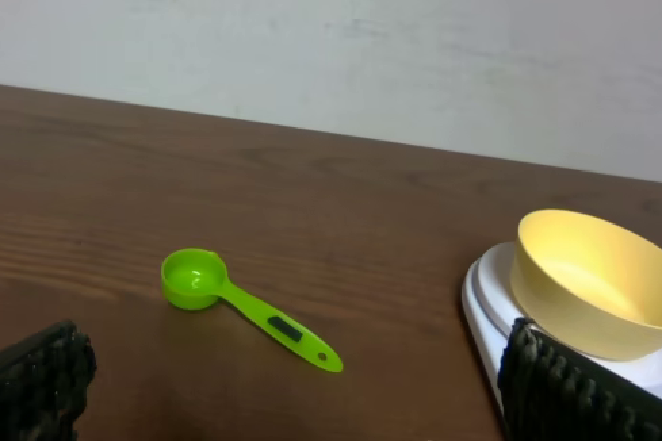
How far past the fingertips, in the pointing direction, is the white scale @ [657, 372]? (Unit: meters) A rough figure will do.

Roughly 0.13 meters.

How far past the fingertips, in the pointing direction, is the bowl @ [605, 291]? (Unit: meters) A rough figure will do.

Roughly 0.20 meters.

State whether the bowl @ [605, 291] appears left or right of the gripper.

Right.

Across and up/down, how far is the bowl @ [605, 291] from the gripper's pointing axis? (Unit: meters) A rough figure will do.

0.23 meters to the right, 0.14 meters down.

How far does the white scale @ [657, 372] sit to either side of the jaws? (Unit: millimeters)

233 millimeters to the right.

